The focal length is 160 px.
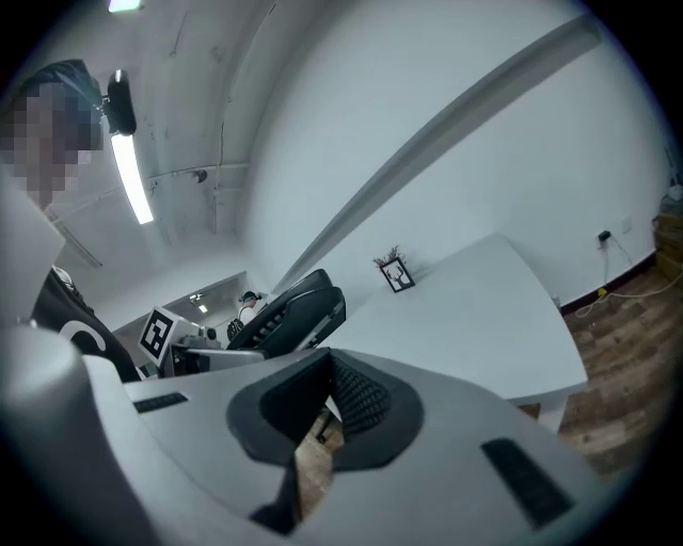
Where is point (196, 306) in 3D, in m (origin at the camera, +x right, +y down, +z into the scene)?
(-4.332, 1.090, 3.882)

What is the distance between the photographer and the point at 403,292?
90.8 centimetres

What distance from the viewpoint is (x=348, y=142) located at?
94.0 centimetres

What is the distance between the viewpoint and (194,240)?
2351 mm

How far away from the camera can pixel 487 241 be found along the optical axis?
0.68 m

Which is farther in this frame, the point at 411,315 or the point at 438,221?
the point at 438,221

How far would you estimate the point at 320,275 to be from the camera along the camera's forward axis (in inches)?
7.68

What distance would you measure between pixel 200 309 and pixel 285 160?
5.05 meters

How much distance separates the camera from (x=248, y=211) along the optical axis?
2.22 meters

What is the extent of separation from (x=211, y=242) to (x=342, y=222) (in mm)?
2684

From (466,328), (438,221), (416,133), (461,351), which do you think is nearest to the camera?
(461,351)

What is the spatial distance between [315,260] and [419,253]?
3.803ft

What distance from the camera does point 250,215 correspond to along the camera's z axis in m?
2.22

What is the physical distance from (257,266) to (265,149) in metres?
1.89

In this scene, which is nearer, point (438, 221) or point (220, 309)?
point (438, 221)

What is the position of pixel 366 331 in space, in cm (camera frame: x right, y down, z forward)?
(12.2, 28.1, 71.6)

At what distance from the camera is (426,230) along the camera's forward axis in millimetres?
983
